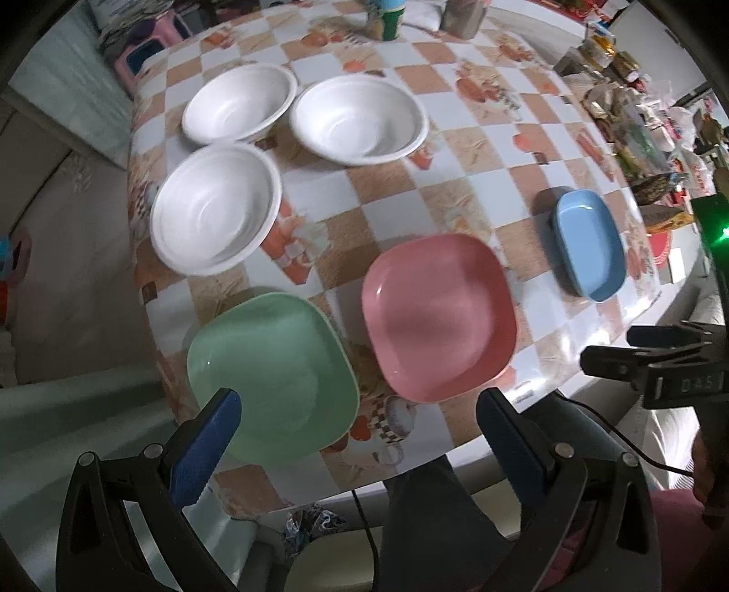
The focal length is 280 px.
**Question:** How far do you reckon the widest bowl near (359, 119) is from the blue plate near (587, 243) in inches? Leave out the unit.
**Answer:** 13.3

**Question:** how far is the pink plate near (437, 313) from the checkered tablecloth near (455, 159) in real life
Answer in inches. Leave out the unit.
**Answer:** 7.0

**Question:** dist the point at (415, 349) to the green plate near (273, 378) in inches? Leave out the unit.
**Answer:** 5.5

**Question:** how far away is the blue plate near (587, 243) from the camera in this shot
Answer in inches. Leave out the unit.
**Answer:** 11.0

